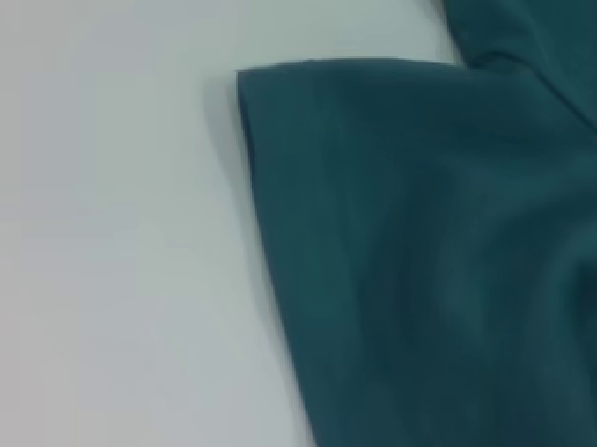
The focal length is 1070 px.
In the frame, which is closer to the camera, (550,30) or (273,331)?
(273,331)

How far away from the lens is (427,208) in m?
0.26

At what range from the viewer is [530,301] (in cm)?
25.0

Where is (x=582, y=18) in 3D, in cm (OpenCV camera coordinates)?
(8.6, -6.3, 32.1)

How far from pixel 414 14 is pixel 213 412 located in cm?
14.0

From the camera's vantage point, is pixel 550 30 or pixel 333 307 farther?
pixel 550 30

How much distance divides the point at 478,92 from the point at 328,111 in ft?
0.14

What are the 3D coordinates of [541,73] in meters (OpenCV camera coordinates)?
(0.068, -0.042, 0.298)

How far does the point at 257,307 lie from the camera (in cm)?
23.8

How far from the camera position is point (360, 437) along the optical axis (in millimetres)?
225

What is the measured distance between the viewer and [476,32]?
305 millimetres

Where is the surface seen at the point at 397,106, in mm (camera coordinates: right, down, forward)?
(26, -31, 280)

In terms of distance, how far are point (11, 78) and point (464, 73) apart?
118 mm

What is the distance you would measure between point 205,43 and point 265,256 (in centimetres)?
6.8

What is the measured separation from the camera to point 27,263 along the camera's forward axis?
23.3cm

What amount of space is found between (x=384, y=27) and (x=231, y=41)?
46 millimetres

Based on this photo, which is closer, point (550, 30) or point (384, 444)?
point (384, 444)

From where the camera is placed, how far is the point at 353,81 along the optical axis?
28.1 centimetres

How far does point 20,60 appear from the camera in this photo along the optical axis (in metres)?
0.27

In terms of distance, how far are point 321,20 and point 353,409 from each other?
4.65 inches

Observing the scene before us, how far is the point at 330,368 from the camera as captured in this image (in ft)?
0.77
